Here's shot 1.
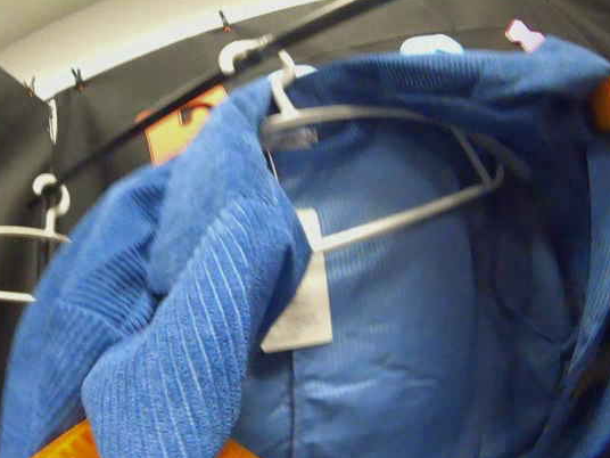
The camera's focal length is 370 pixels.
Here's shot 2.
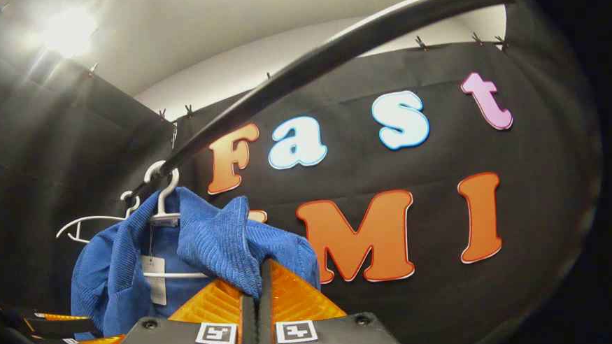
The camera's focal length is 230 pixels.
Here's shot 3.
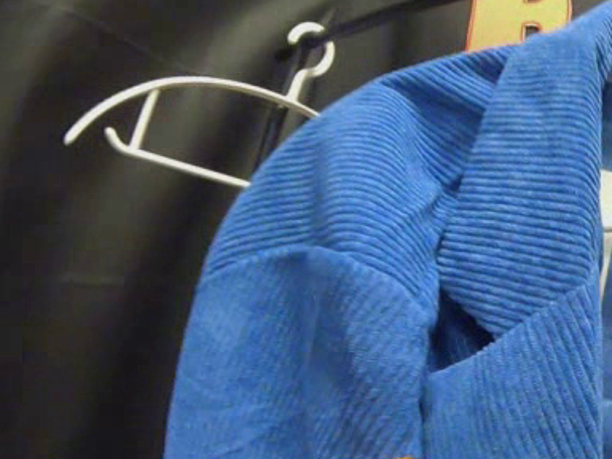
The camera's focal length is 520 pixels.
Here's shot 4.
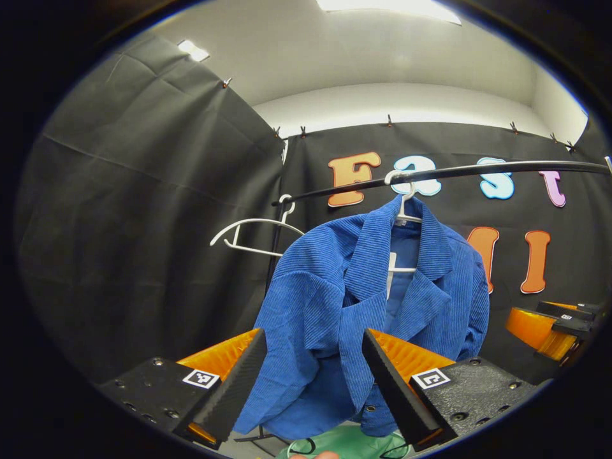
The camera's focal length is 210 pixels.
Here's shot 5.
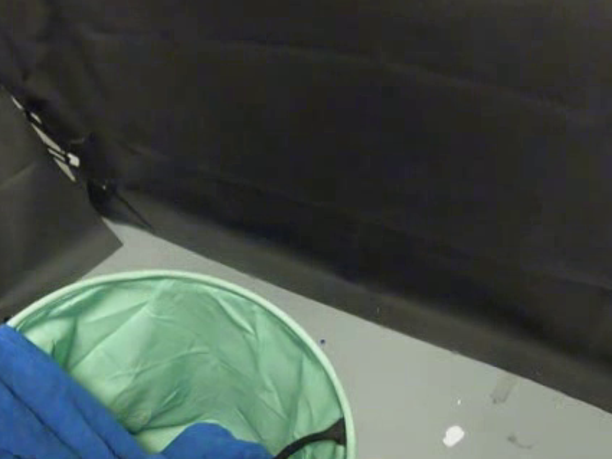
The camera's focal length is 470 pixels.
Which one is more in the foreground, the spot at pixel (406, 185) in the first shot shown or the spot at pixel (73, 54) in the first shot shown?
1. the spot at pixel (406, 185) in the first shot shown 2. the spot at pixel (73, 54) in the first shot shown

1

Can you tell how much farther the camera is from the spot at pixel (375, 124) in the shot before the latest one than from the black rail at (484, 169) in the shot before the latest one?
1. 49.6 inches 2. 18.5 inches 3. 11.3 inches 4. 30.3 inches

4

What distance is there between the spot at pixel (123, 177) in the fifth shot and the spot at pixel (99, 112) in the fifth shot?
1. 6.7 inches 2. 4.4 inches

1

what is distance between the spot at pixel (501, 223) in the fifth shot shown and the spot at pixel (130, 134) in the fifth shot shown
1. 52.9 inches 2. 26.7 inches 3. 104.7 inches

2

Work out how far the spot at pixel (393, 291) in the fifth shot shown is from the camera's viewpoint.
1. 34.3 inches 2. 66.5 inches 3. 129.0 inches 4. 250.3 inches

1

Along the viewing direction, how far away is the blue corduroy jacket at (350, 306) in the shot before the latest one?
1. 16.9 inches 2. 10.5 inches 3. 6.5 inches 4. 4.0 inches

2

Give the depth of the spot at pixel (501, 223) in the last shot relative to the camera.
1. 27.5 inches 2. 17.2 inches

1

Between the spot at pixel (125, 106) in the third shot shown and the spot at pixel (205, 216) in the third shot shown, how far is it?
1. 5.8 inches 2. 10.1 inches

2

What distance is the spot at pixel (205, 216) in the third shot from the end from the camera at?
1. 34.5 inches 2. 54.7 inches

1

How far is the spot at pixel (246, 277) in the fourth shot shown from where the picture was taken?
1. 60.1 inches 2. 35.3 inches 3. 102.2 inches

2

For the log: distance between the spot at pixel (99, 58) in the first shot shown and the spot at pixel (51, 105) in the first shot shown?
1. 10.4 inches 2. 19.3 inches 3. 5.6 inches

1

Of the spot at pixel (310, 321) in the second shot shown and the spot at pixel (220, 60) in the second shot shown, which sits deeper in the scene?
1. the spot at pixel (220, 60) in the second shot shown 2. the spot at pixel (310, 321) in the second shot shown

1

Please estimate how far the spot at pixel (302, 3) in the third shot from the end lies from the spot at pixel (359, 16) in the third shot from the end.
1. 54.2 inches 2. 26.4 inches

2

